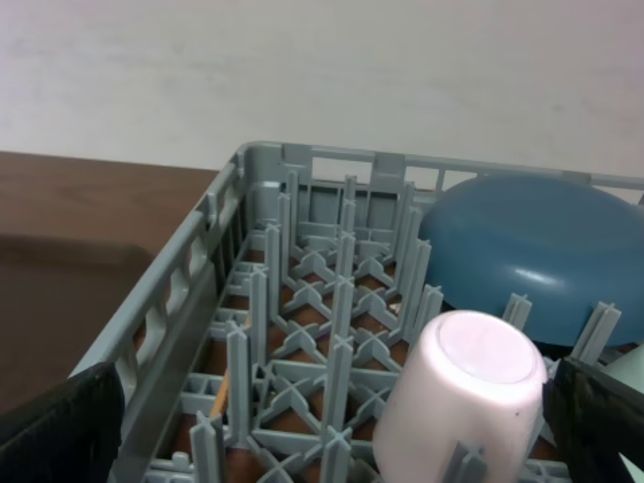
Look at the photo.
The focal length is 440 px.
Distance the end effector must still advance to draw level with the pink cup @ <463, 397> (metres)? Roughly 0.065 metres.
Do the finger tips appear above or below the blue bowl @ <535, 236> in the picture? The finger tips appear below the blue bowl @ <535, 236> in the picture.
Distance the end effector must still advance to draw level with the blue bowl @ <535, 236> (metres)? Roughly 0.213 metres.
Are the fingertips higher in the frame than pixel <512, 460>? Yes.
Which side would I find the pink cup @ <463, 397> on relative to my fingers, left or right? Confirmed: right.
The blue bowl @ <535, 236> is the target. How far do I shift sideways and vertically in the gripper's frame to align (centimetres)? It's 14.8 centimetres to the right and 5.6 centimetres down.
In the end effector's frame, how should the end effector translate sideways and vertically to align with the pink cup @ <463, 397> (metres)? Aligning the claw with the pink cup @ <463, 397> in gripper coordinates takes 0.056 metres to the right and 0.064 metres down.
